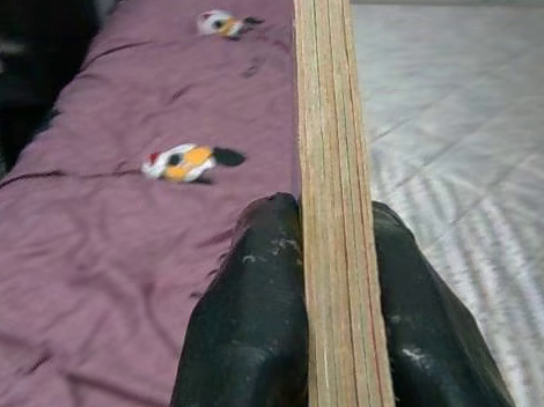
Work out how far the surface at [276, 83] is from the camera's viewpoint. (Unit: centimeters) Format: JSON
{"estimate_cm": 82.2}
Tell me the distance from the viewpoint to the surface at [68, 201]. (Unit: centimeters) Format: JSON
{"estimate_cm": 61.1}
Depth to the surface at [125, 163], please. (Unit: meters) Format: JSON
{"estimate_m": 0.673}
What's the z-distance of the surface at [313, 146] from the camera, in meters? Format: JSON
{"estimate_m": 0.078}
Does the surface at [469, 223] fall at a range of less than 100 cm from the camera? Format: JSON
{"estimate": true}
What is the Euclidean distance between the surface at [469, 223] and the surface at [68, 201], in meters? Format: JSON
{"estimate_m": 0.512}
